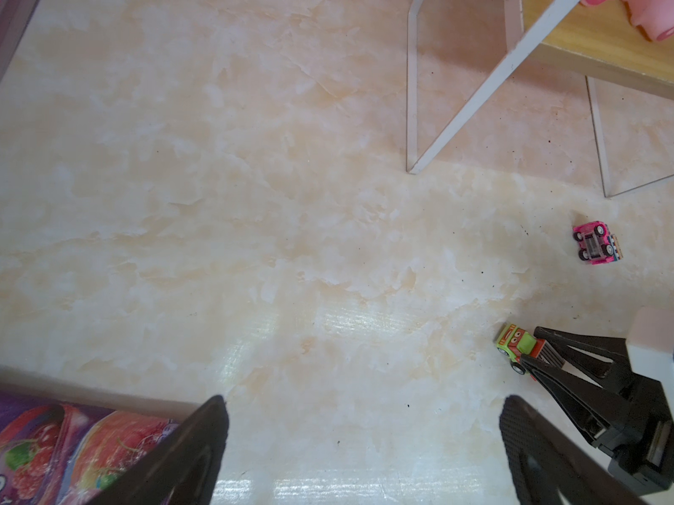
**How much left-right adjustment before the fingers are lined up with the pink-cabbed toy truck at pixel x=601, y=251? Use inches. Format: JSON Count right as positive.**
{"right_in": 10.7}

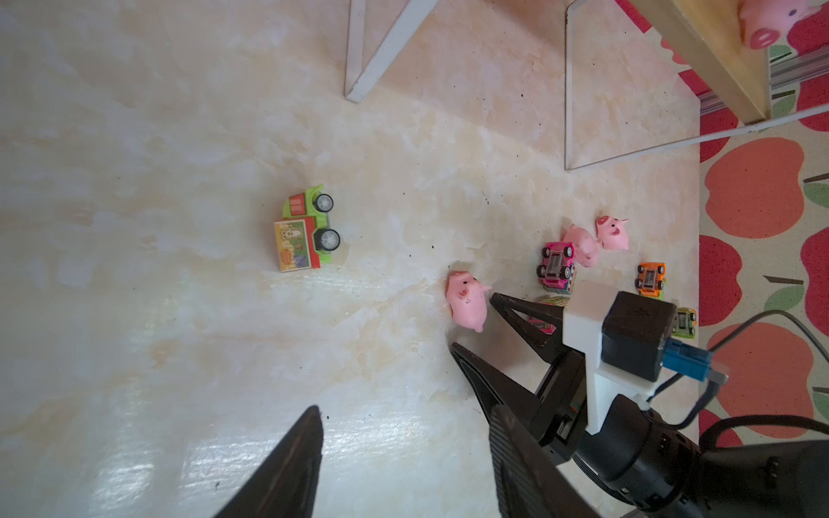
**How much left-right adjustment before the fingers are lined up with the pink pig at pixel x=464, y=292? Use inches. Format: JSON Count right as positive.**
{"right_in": 1.9}

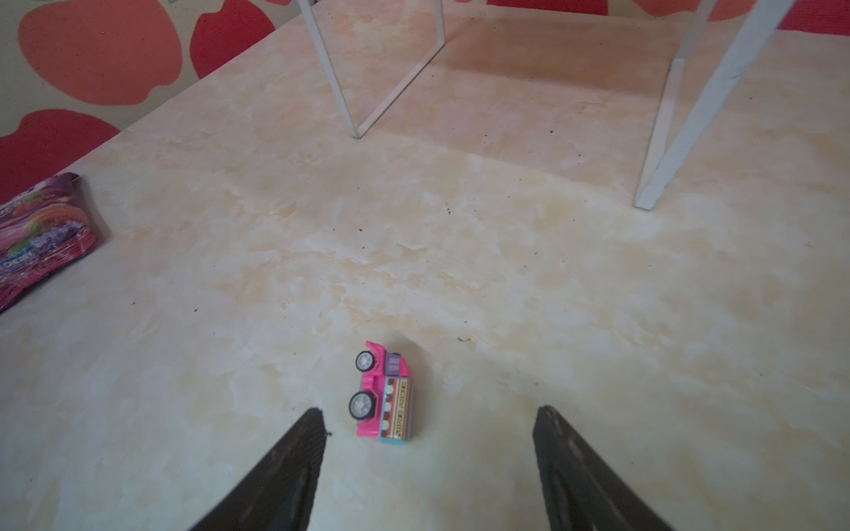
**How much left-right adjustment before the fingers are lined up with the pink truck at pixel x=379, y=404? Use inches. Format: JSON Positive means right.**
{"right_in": -1.1}

